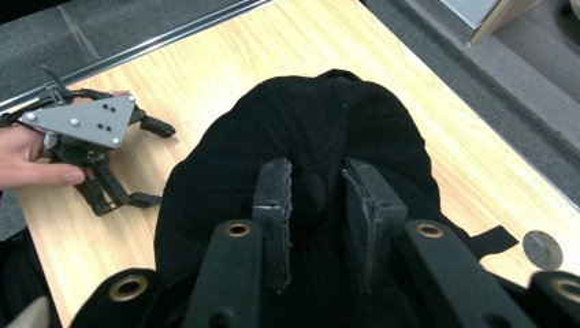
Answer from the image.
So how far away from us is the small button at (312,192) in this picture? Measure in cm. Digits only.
9.9
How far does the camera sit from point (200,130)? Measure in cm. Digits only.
41.9
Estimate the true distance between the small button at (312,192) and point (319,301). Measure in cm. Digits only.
3.4
